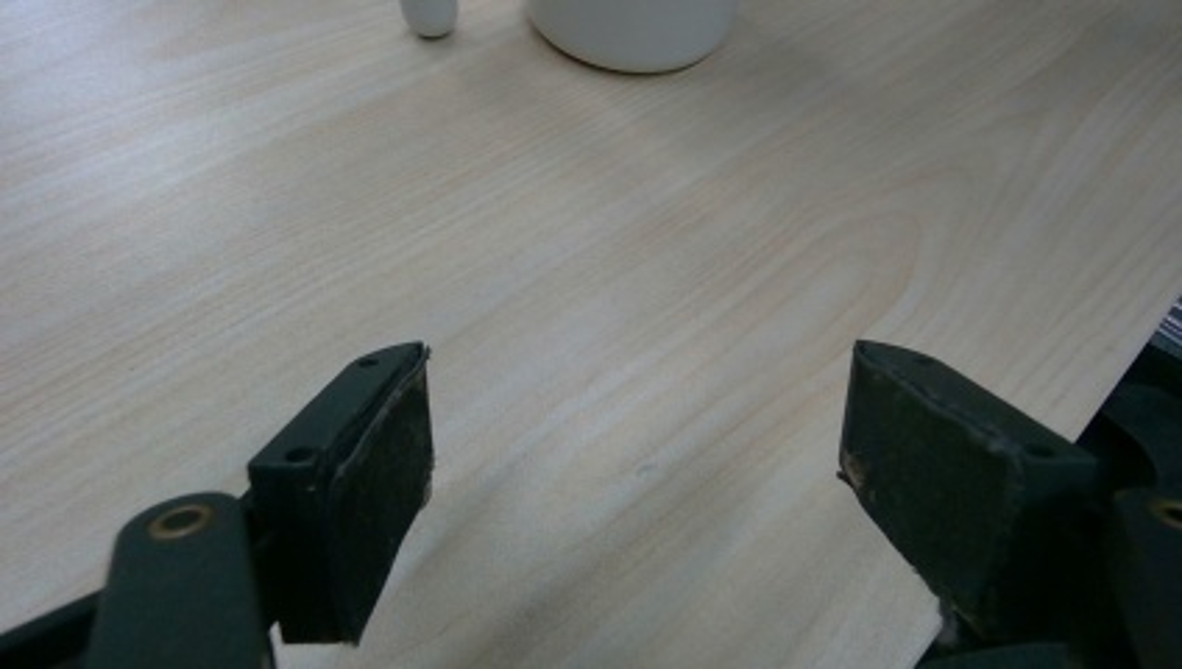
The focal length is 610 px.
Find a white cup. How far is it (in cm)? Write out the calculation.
Location: (634, 34)
Edge pixels: (545, 36), (723, 36)
Apparent size = 723 - 545 = 178 px
Actual size ~ 5.7 cm
Distance = focal length * actual size / apparent size = 610 * 5.7 / 178 = 19.5 cm
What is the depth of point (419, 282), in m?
0.14
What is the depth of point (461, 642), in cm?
10.6
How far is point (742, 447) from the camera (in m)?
0.13
